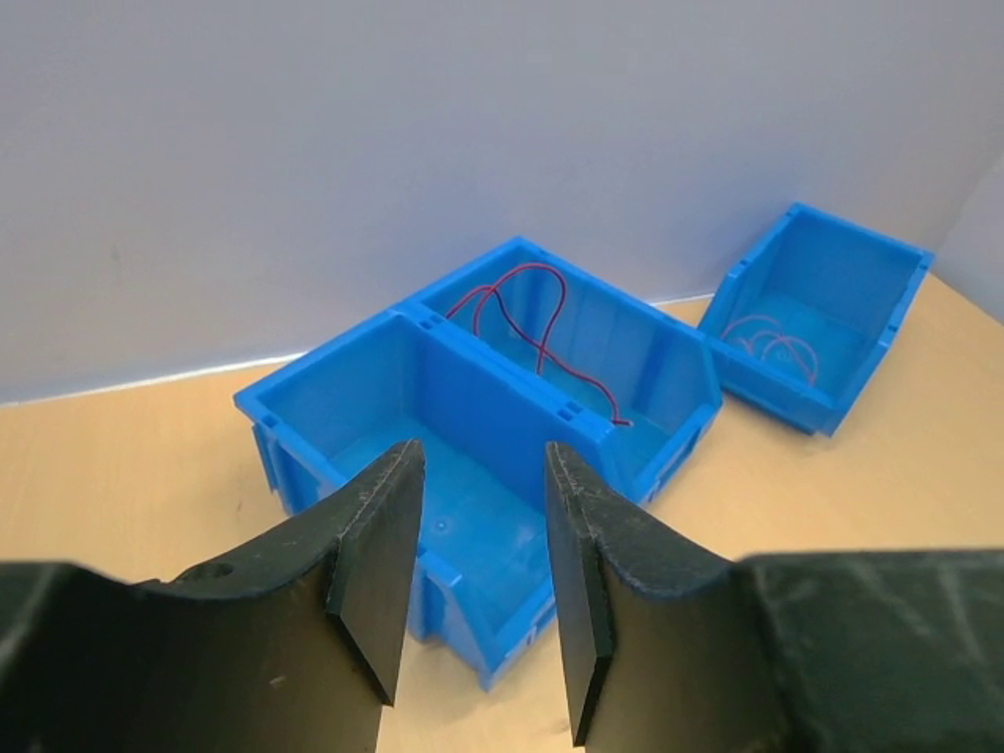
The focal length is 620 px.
Question: Do you know how wide the blue plastic bin at x=827, y=283 is? A rough figure will do.
Answer: 148 millimeters

Question: How far from the camera would you say the blue plastic bin at x=827, y=283 is? A rough figure will do.
Answer: 697 millimeters

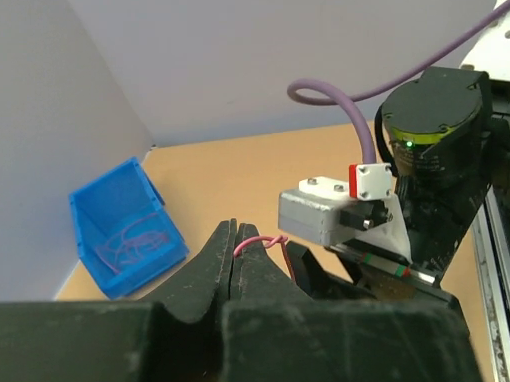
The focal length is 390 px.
Question: Do you know how wide the blue divided bin at x=129, y=241 is? A rough figure will do.
Answer: 152 millimeters

Question: How far from the camera would you say the blue divided bin at x=129, y=241 is? A rough figure will do.
Answer: 773 millimeters

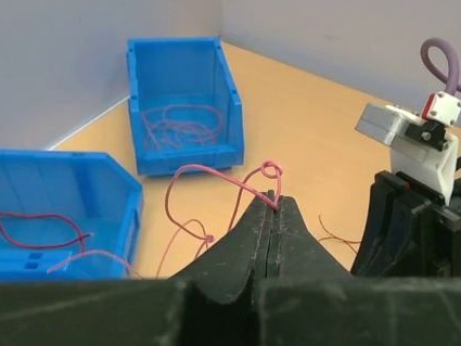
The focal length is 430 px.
Question: How far from the camera would you say the blue divided bin at x=184, y=105 is? A rough figure will do.
Answer: 758 millimeters

